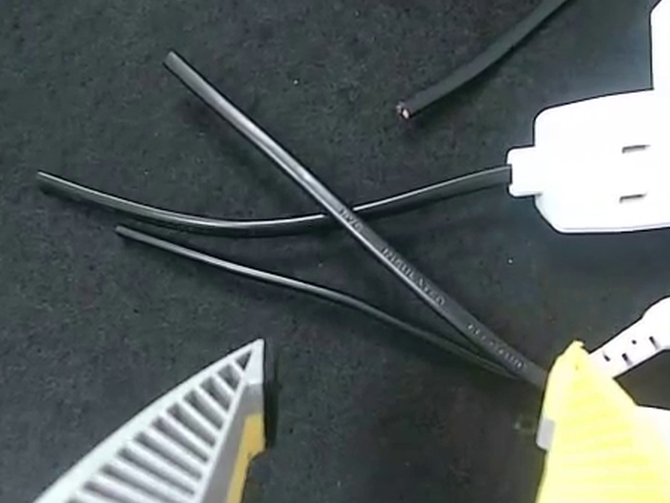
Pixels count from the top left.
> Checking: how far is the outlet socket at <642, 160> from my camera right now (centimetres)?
About 15.9 centimetres
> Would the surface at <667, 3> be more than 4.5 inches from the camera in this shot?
Yes
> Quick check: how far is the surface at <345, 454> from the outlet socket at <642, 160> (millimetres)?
About 97 millimetres
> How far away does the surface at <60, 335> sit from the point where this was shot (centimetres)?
About 17.3 centimetres
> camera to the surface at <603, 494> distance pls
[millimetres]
About 99 millimetres
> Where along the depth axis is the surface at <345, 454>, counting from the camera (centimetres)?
About 16.4 centimetres
